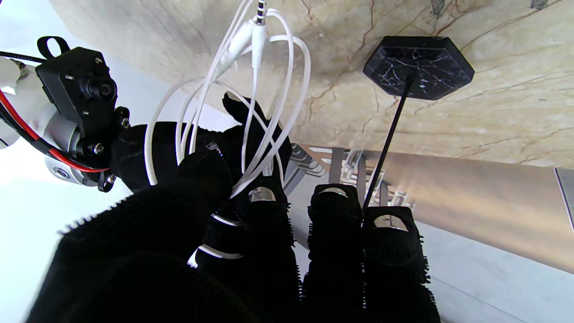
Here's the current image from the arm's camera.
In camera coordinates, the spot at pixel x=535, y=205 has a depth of thirty-six centimetres.
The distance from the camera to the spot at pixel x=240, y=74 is forty-five centimetres.
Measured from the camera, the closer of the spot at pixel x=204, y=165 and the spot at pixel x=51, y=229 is the spot at pixel x=204, y=165.
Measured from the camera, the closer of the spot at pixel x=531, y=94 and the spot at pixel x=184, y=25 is the spot at pixel x=531, y=94.
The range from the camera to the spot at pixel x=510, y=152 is thirty-four centimetres.
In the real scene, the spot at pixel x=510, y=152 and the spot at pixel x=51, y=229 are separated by one hundred thirteen centimetres, point to point.
